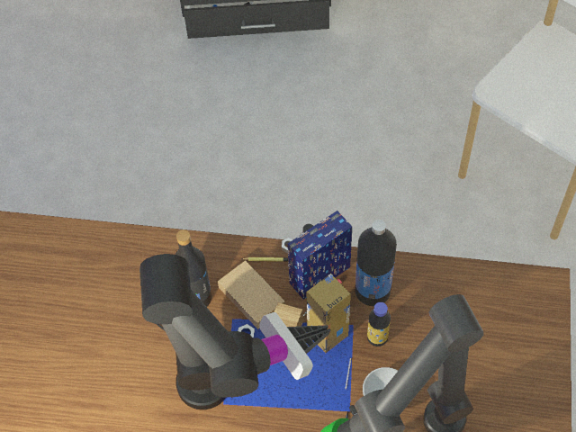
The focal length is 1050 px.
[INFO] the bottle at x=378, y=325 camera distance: 8 ft
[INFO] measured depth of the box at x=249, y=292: 8 ft
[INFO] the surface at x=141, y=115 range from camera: 13 ft
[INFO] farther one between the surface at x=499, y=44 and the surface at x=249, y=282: the surface at x=499, y=44
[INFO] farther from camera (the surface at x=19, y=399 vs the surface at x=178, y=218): the surface at x=178, y=218
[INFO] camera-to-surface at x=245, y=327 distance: 8 ft
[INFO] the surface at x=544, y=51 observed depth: 11 ft
